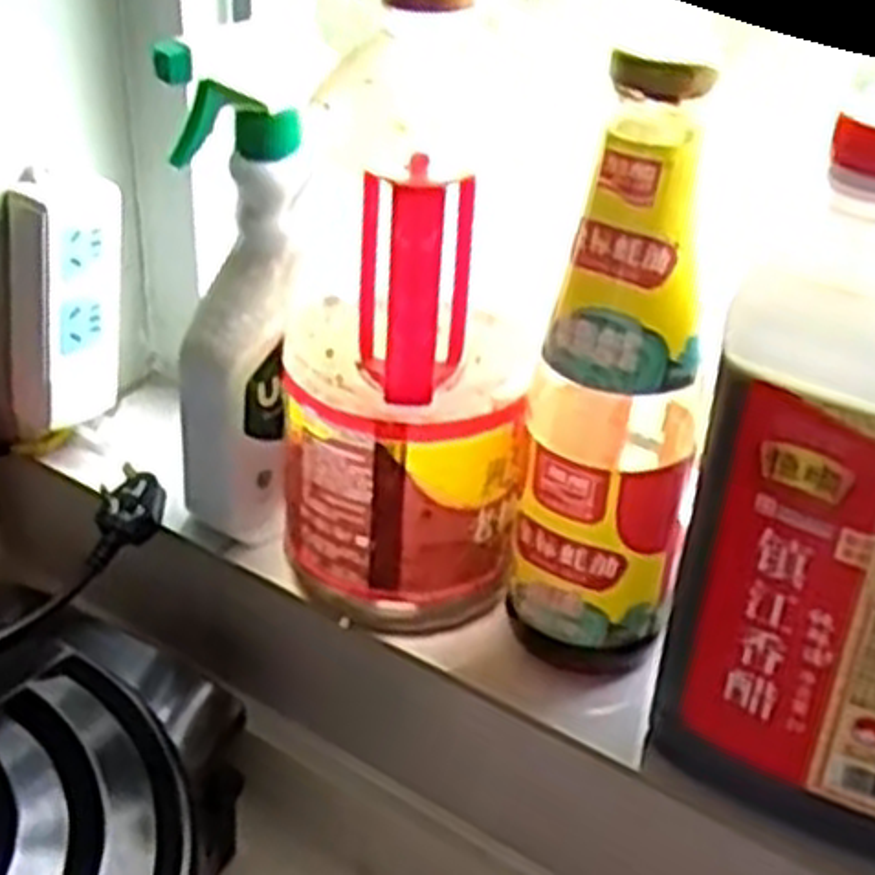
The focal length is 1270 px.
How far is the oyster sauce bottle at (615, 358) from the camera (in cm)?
49.8
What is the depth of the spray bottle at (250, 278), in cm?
57.3
